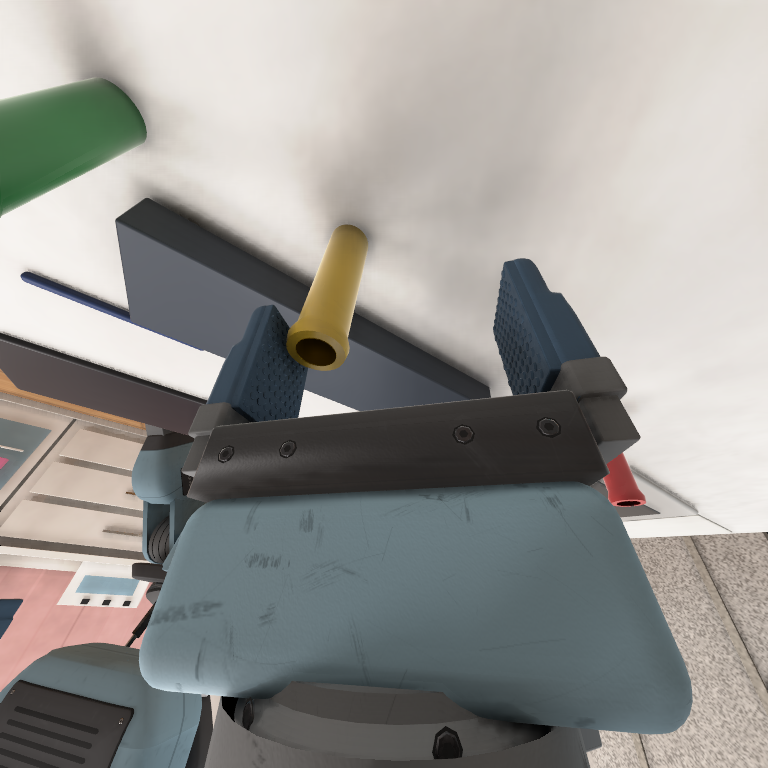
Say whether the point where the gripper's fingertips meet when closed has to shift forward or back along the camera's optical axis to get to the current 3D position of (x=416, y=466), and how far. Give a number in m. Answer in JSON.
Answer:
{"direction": "back", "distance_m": 0.067}

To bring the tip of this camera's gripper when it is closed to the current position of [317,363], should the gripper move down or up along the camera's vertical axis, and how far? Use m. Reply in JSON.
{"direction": "down", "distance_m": 0.020}

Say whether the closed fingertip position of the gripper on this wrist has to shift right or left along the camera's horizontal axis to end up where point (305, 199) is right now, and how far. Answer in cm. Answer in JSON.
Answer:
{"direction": "left", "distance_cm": 4.7}

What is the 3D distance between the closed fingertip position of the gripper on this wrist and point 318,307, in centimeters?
3.2

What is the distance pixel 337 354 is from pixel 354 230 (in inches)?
3.50

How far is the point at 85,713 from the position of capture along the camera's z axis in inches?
18.75

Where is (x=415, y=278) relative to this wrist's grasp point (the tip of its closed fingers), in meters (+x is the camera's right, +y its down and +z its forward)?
(0.019, -0.043, 0.064)

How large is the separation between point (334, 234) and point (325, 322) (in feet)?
0.261

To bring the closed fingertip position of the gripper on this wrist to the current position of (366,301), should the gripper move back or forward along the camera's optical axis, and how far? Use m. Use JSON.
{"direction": "forward", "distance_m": 0.083}

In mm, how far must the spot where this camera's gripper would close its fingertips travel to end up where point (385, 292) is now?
84

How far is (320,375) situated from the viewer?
24.3 centimetres

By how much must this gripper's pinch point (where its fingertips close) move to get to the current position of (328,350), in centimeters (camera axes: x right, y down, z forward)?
(-3.0, 1.4, 0.9)

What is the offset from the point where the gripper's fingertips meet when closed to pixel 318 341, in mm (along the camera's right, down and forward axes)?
(-35, 9, 11)

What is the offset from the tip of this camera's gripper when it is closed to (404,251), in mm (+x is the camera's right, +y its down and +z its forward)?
(11, -54, 49)

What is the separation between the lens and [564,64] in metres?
0.110

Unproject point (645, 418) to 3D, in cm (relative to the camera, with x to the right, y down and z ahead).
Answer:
(29.1, 3.8, 30.7)

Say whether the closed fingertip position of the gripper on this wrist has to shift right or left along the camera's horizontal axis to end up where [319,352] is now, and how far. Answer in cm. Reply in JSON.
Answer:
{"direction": "left", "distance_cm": 3.4}

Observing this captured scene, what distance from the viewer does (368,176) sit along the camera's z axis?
146 millimetres

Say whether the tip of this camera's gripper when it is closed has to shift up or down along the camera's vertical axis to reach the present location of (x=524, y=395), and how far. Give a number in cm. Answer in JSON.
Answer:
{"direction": "down", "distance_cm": 3.3}
